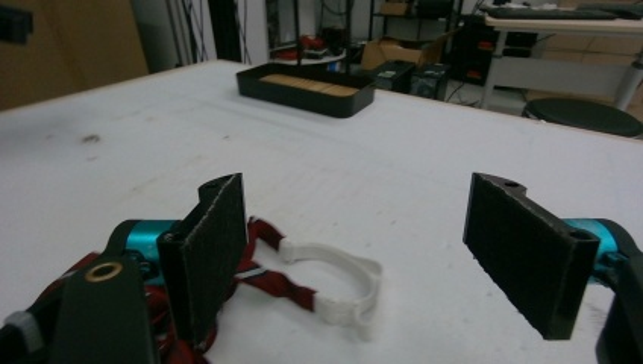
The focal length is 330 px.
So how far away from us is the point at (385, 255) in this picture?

22.3 cm

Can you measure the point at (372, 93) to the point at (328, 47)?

291.7 cm

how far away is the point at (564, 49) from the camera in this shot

203.6 cm

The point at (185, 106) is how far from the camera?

46.3 cm

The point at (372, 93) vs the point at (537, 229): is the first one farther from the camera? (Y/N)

Y

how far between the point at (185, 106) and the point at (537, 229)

47.1 cm

